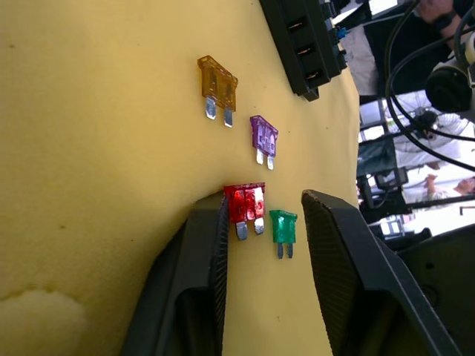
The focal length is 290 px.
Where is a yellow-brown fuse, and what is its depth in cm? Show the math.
Location: (217, 86)
Edges: (216, 60), (225, 124)
Size in pixels = sqrt((225 - 216)^2 + (124 - 60)^2) = 65 px
Physical size ≈ 2.3 cm
Depth = focal length * physical size / size in pixels = 290 * 2.3 / 65 = 10.3 cm
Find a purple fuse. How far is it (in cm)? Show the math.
Location: (263, 137)
Edges: (263, 117), (268, 168)
Size in pixels = sqrt((268 - 263)^2 + (168 - 117)^2) = 51 px
Physical size ≈ 2.4 cm
Depth = focal length * physical size / size in pixels = 290 * 2.4 / 51 = 13.6 cm
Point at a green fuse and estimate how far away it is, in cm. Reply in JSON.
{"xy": [282, 229], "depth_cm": 12.6}
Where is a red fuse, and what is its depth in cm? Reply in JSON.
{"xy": [245, 205], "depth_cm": 10.3}
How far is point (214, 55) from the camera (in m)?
0.114
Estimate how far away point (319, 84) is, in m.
0.190
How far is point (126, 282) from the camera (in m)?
0.066
